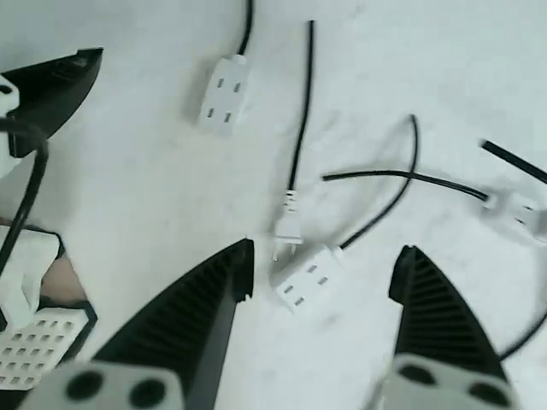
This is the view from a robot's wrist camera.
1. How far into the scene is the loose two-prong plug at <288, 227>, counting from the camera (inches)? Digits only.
11
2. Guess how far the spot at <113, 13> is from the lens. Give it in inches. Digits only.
11
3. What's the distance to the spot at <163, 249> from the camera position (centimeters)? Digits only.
28
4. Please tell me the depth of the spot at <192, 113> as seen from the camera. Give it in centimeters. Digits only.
28
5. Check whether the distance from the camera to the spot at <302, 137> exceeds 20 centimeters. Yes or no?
Yes
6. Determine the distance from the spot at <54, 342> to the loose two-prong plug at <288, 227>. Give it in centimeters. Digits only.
18
